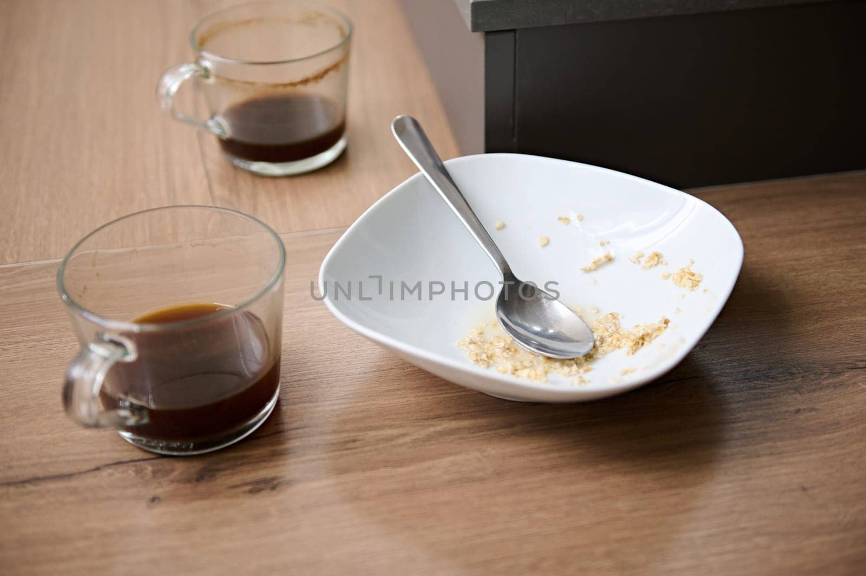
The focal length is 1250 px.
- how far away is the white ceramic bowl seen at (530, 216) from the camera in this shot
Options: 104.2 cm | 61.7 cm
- 61.7 cm
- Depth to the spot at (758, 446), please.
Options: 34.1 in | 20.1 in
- 20.1 in
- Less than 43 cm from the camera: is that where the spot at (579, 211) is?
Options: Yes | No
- No
